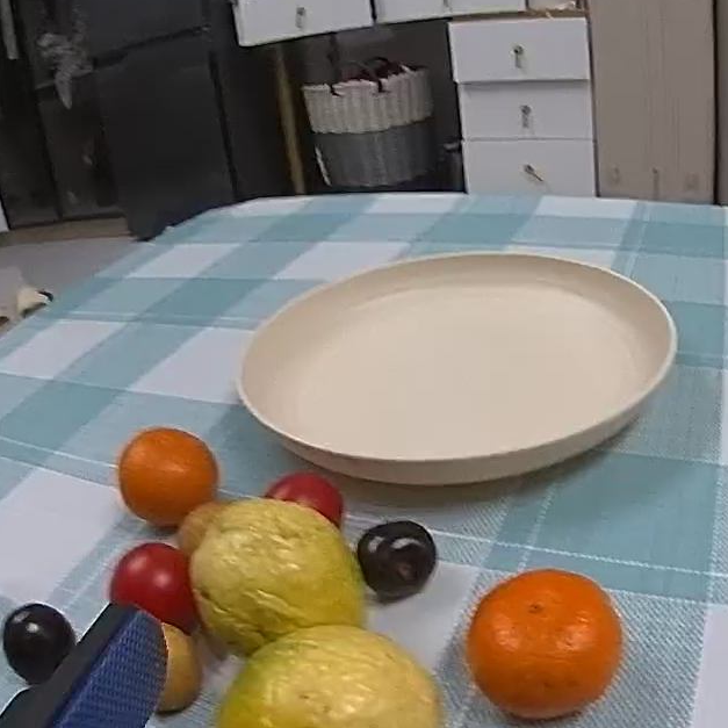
On the screen, to get to the cream plate at (x=641, y=312), which vertical direction does the orange at (x=545, y=640) need to take?
up

Would a 2 cm gap between the fingers be too small for the orange at (x=545, y=640)? Answer yes or no.
yes

In camera depth, does carrying the cream plate at (x=641, y=312) to the orange at (x=545, y=640) take it farther from the lens or closer to the lens?
closer

